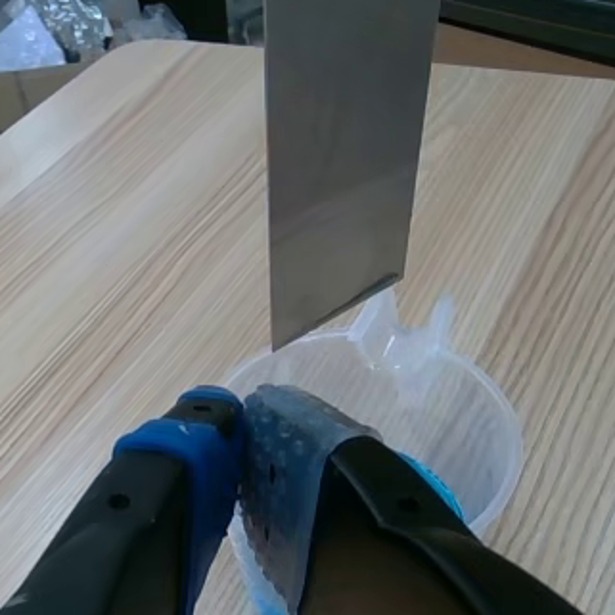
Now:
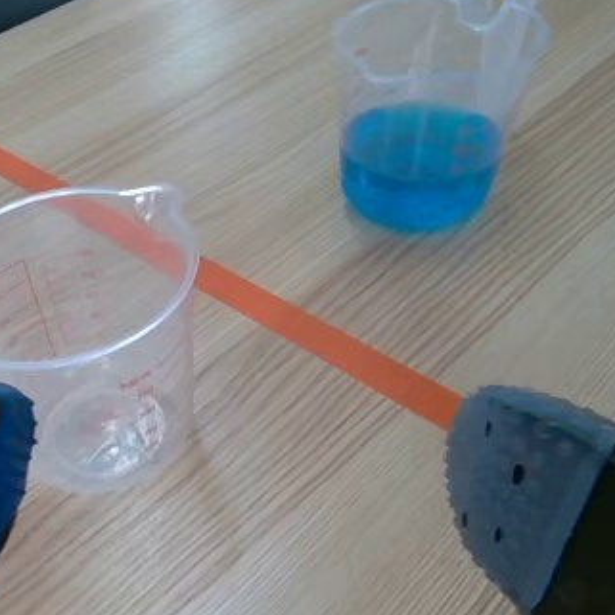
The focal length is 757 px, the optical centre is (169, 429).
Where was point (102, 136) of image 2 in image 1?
out of view
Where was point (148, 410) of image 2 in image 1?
out of view
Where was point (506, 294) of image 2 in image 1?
out of view
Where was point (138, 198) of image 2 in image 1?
out of view
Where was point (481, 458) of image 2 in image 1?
on the gripper
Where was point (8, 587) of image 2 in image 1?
out of view
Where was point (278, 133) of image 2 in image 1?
hidden
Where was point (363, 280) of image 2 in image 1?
out of view
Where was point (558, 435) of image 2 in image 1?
on the gripper
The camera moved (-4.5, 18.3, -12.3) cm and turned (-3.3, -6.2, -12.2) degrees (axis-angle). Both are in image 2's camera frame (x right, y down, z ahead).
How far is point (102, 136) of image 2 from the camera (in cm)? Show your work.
Same point in image 1: out of view, so can't triangulate
Estimated depth ≈ 48.9 cm
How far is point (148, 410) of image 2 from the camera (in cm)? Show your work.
Same point in image 1: out of view, so can't triangulate
Estimated depth ≈ 26.1 cm
